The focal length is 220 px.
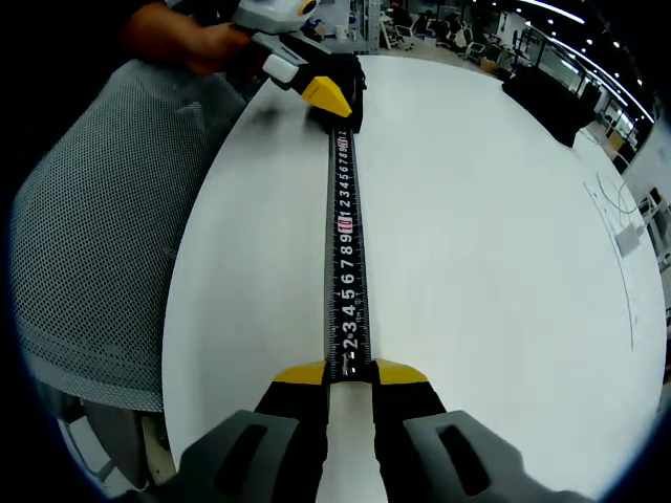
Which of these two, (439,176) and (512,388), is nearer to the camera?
(512,388)

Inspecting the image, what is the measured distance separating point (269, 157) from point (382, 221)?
0.138m

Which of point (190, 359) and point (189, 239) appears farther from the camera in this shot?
point (189, 239)

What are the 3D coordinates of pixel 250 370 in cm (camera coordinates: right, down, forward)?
(-6.2, 7.5, 12.5)

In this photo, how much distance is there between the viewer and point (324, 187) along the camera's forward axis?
0.185 metres

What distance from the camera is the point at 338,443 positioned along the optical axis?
0.103 m

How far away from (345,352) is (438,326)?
6.5 centimetres

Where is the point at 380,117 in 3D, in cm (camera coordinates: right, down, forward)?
(4.5, -17.2, 23.3)

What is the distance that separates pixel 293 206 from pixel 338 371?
130 mm

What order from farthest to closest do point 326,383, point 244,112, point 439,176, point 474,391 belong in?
point 244,112, point 439,176, point 474,391, point 326,383

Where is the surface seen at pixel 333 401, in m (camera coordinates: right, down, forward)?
(-0.006, 0.088, 0.116)

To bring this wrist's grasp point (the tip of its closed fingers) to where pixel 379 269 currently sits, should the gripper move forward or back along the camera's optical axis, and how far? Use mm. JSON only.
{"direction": "forward", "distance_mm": 26}

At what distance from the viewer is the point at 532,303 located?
13.3 centimetres

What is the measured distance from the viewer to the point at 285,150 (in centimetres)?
21.2

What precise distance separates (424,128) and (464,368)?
253 millimetres

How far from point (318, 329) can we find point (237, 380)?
0.225ft

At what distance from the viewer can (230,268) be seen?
15.6cm

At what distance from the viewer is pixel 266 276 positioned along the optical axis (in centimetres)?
15.3

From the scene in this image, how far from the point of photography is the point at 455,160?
198 millimetres

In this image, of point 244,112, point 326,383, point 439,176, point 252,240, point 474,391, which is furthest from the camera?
point 244,112

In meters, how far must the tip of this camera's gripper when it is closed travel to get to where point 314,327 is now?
0.031

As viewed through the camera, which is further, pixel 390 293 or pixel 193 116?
pixel 193 116

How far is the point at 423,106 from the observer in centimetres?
25.1

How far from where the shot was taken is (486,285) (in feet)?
0.468

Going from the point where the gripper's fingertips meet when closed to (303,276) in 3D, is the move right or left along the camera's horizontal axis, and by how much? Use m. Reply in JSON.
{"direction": "left", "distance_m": 0.032}

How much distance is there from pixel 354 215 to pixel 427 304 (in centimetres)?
7.9

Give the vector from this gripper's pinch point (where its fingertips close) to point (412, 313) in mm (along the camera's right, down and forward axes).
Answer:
(41, -25, 12)
